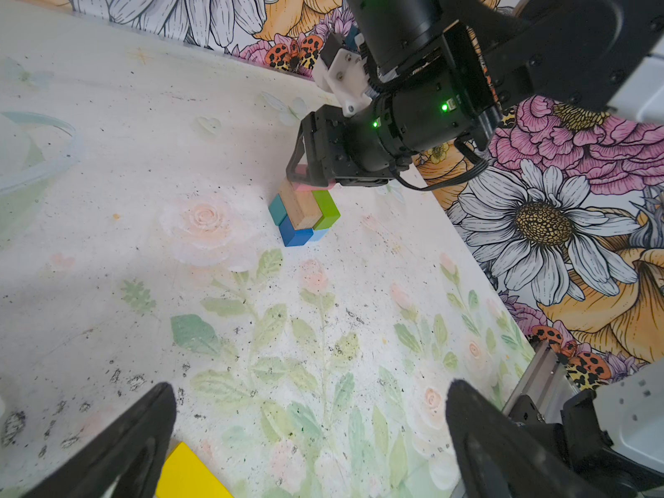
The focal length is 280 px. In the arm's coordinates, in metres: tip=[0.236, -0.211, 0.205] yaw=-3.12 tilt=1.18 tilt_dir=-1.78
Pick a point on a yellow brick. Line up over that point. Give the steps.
Yellow brick: at (187, 474)
Spot straight below the gripper: (192, 443)
Error right in the picture ≈ -0.001 m
Error up in the picture ≈ -0.018 m
Picture right, in the arm's axes = (cos(yaw), sin(yaw)) = (cos(-3.12), sin(-3.12)) = (-1.000, -0.022)
Picture up, in the arm's axes = (-sin(yaw), cos(yaw)) = (0.022, -1.000)
Move = error right × picture right + error up × picture up = -0.001 × (-1.000, -0.022) + (-0.018) × (0.022, -1.000) = (0.001, 0.018) m
New position = tip + move = (0.236, -0.211) + (0.001, 0.018) = (0.237, -0.193) m
Length of the move = √(0.001² + 0.018²) = 0.018 m
Lined up already (within 0.02 m)? 0.018 < 0.02, so yes
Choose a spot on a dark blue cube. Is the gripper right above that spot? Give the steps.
Dark blue cube: at (296, 235)
Spot straight below the gripper: (192, 443)
Error right in the picture ≈ 0.070 m
Error up in the picture ≈ 0.205 m
Picture right, in the arm's axes = (cos(yaw), sin(yaw)) = (cos(-3.12), sin(-3.12)) = (-1.000, -0.022)
Picture up, in the arm's axes = (-sin(yaw), cos(yaw)) = (0.022, -1.000)
Move = error right × picture right + error up × picture up = 0.070 × (-1.000, -0.022) + 0.205 × (0.022, -1.000) = (-0.065, -0.207) m
New position = tip + move = (0.236, -0.211) + (-0.065, -0.207) = (0.171, -0.418) m
Length of the move = √((-0.065)² + (-0.207)²) = 0.217 m
Lined up (within 0.02 m)? 0.217 ≥ 0.02, so no
